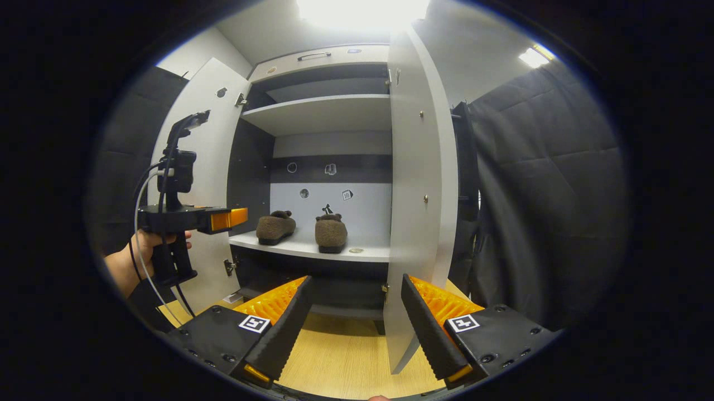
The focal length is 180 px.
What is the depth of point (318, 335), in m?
0.388
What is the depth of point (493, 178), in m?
0.906
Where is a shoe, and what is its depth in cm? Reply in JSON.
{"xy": [276, 224], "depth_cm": 46.2}
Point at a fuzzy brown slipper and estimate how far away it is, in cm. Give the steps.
Position in the image: (331, 230)
Edge pixels: (315, 233), (347, 233)
Apparent size = 347 - 315 = 32 px
Real size: about 7.5 cm
Distance = focal length * real size / apparent size = 180 * 7.5 / 32 = 42.2 cm
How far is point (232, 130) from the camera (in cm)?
41.0
